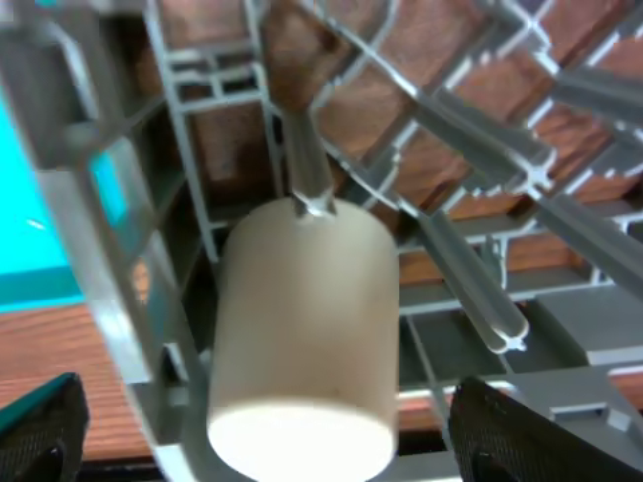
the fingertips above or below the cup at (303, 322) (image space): Below.
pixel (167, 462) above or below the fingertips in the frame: Below.
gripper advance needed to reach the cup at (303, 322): 32 mm.
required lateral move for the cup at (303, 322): Right.
